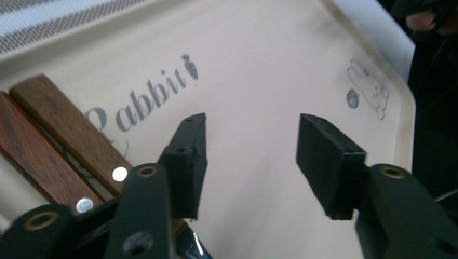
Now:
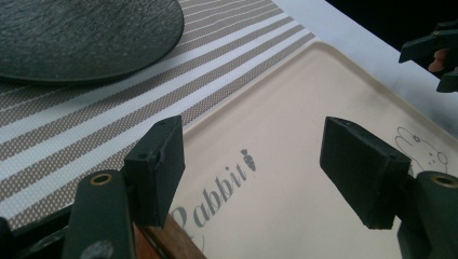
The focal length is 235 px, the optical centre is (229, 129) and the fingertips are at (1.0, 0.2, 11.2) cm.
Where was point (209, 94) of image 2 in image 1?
out of view
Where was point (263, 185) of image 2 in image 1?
[205, 96]
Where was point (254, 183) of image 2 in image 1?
[195, 92]
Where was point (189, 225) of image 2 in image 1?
[109, 127]
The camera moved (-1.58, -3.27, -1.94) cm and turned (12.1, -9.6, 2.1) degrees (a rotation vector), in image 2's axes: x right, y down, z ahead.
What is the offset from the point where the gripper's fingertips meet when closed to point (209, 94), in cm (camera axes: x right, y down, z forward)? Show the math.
Same point in image 1: out of view, so can't triangulate
Depth by eye: about 22.5 cm
Right of the camera = (x - centre x) * depth / focal length = (209 - 229) * 22.5 / 235 = -1.9 cm
Down from the camera = (y - centre y) * depth / focal length = (94 - 129) * 22.5 / 235 = -3.4 cm
Offset = (right, down, depth) - fingertips = (-1.9, -3.4, 22.5) - (1.0, 0.2, 11.2) = (-2.9, -3.6, 11.3) cm
Would closing now pinch that exact spot? no
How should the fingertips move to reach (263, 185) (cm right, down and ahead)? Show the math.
Same point in image 1: (205, 96)
Lens distortion: small
Without the rotation = (205, 96) rotated by (-12.1, 9.6, -2.1) degrees = (244, 146)
Shift in y = 146 - 185 = -39 px
Pixels from centre = 146 - 129 = 17 px
Depth = (focal length * move down - pixels from centre * move ahead) / shift = (235 * (-3.27) - 17 * (-1.94)) / (-39) = (-768.45 - (-32.98)) / (-39) = -735.47 / (-39) = 18.9 cm
Right of the camera = (x - centre x) * depth / focal length = (263 - 229) * 18.9 / 235 = 2.7 cm
Down from the camera = (y - centre y) * depth / focal length = (185 - 129) * 18.9 / 235 = 4.5 cm
Offset = (right, down, depth) - fingertips = (2.7, 4.5, 18.9) - (1.0, 0.2, 11.2) = (1.7, 4.3, 7.7) cm
Would closing now pinch that exact spot? no
